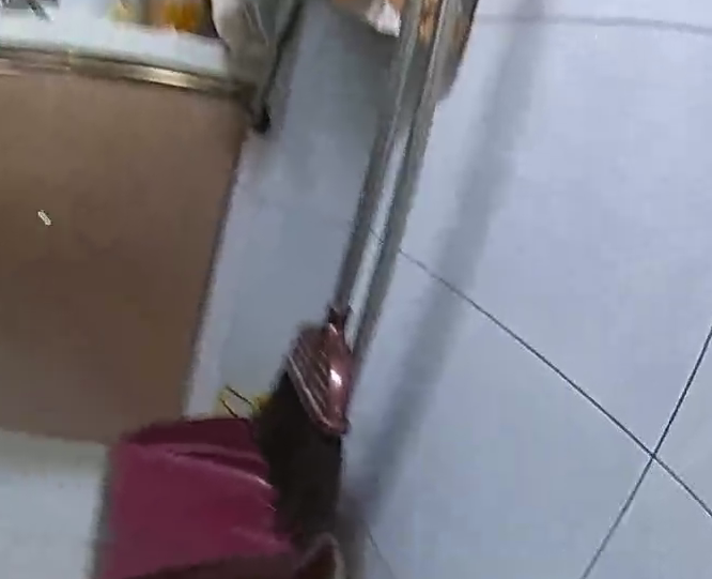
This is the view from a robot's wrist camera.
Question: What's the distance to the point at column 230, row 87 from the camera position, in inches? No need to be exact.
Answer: Approx. 39 in.

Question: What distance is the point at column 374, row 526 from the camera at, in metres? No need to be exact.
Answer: Approx. 0.75 m.

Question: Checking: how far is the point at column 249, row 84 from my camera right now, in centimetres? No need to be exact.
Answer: Approx. 100 cm.

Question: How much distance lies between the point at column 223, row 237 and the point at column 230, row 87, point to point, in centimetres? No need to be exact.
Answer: Approx. 25 cm.

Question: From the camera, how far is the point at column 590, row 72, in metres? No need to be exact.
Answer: Approx. 0.54 m.

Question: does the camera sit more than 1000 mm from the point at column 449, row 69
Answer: No.

